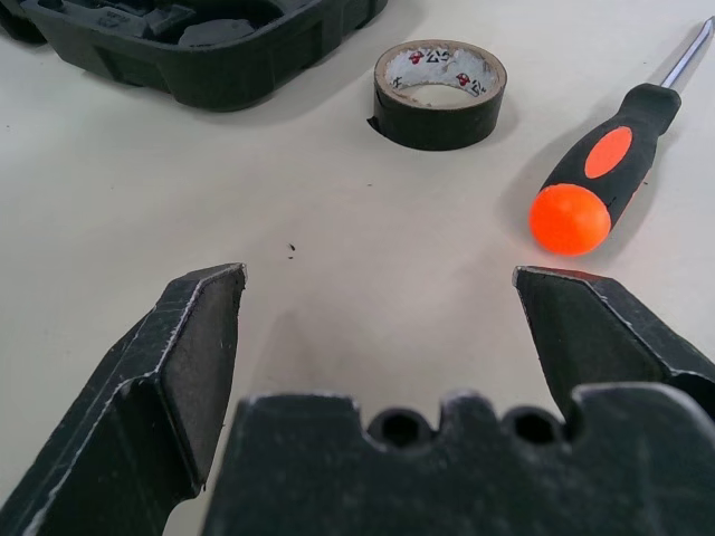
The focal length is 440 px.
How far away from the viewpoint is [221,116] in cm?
19.1

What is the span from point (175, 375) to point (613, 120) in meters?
0.173

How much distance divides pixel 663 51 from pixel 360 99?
0.501ft

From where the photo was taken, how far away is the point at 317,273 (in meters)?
0.139

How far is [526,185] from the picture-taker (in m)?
0.161

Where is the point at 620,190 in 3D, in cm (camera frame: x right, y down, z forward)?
(8.4, -2.4, 13.7)

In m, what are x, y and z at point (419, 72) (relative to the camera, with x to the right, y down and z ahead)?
(0.030, -0.087, 0.195)

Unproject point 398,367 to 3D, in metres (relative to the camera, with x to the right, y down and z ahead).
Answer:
(0.012, 0.027, 0.117)

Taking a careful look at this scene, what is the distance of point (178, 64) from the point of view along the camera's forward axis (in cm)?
16.9

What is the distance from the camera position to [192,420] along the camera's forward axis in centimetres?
6.6

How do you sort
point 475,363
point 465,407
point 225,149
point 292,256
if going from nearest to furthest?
point 465,407 → point 475,363 → point 292,256 → point 225,149

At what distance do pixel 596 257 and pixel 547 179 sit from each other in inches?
1.19

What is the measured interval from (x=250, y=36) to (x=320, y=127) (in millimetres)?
43

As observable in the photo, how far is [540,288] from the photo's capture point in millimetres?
92

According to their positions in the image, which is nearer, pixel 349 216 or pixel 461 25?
pixel 349 216

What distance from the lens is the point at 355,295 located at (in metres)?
0.133

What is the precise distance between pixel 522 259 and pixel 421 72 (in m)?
0.103

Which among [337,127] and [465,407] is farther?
[337,127]

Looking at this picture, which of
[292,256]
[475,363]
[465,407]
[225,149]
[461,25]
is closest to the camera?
[465,407]

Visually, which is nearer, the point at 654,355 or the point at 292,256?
the point at 654,355

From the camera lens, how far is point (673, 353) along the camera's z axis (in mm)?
61

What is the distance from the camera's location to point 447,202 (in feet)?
0.517

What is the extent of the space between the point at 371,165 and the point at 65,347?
0.118m
